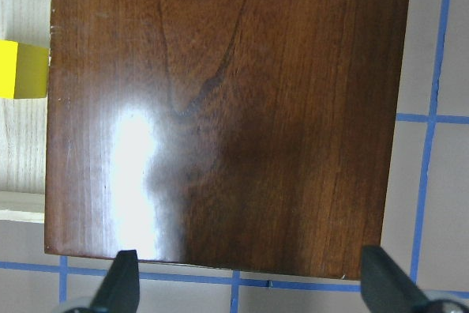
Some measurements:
Input: Still short of the block after the jaws advance 9 centimeters straight ahead? (Y/N)
Output: Y.
Input: which way to nudge the arm for the block, left or right
Output: Left.
Input: Determine, in the wrist camera frame, whether the TCP must shift up or down to point straight at the block.
Output: Up.
